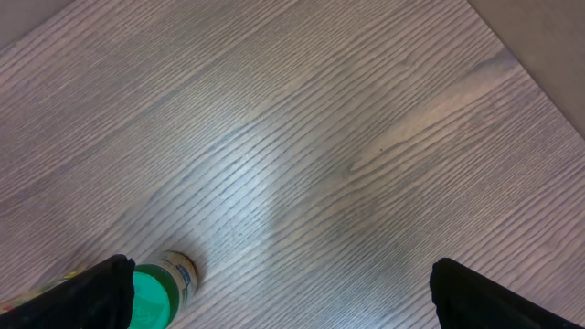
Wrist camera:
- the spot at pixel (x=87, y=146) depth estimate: 35.5 cm
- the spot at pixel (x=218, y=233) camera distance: 35.1 cm
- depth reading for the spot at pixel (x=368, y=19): 37.4 cm
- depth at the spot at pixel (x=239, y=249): 35.0 cm
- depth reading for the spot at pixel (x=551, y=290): 35.5 cm
